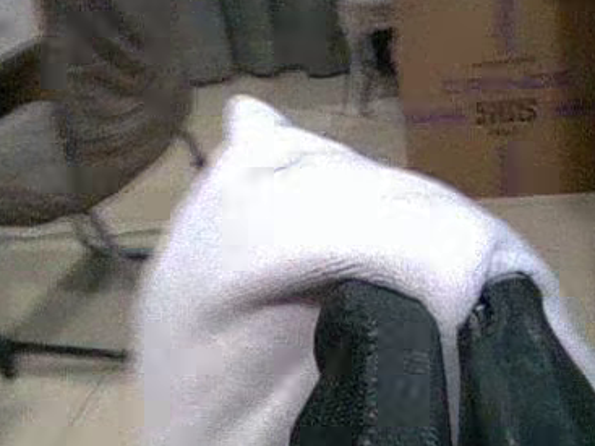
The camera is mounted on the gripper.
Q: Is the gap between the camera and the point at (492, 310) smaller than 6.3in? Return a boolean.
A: true
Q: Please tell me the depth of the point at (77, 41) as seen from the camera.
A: about 100.9cm
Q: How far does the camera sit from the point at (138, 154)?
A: about 117.6cm
